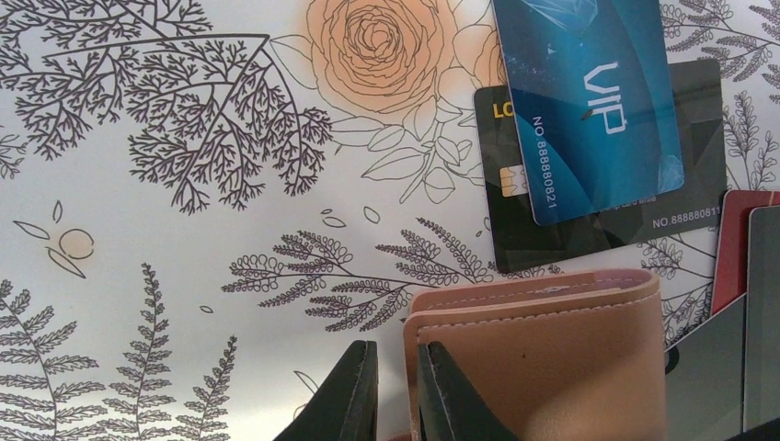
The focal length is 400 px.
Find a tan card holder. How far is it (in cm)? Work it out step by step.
Position in the image: (551, 339)
Endpoints: (406, 362), (662, 354)
Apparent span = sqrt((662 - 406)^2 + (362 - 354)^2) = 256 px
Physical span: about 7.0 cm
Distance = focal length * physical span / apparent span = 400 * 7.0 / 256 = 10.9 cm
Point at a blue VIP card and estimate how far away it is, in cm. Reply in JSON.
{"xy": [583, 45], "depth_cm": 11.6}
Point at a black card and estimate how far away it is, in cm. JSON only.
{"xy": [532, 245], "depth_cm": 11.8}
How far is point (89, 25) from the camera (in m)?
0.091
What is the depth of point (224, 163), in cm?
9.9
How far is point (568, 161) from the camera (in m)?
0.117
